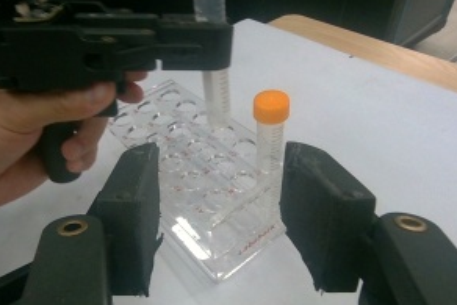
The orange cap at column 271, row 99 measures 0.8 inches across.
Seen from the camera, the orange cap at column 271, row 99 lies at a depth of 7.7 inches.
